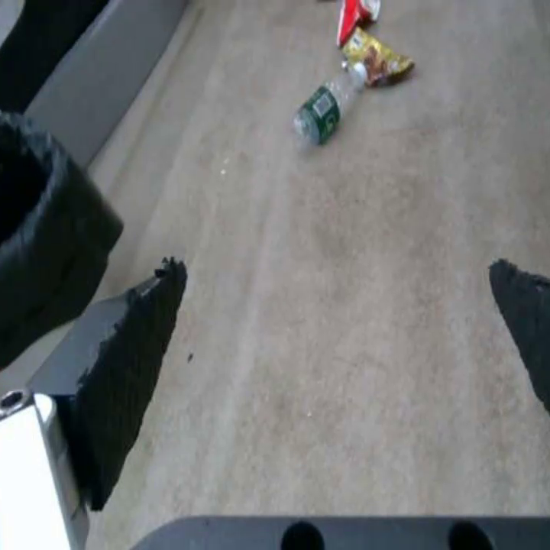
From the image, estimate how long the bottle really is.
171 mm
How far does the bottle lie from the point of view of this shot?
669 mm
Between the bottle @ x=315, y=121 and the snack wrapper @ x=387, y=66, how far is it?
184 mm
